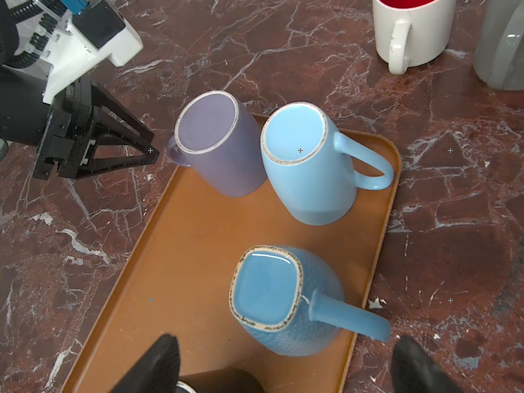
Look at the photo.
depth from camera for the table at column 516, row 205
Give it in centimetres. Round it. 26
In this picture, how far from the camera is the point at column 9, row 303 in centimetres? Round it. 45
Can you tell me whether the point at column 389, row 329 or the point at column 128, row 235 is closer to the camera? point at column 389, row 329
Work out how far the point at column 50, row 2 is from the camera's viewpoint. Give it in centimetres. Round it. 24
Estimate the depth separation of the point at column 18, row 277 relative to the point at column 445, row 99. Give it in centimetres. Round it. 14
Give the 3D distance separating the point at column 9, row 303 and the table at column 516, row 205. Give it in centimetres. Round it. 62
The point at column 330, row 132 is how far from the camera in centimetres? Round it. 23
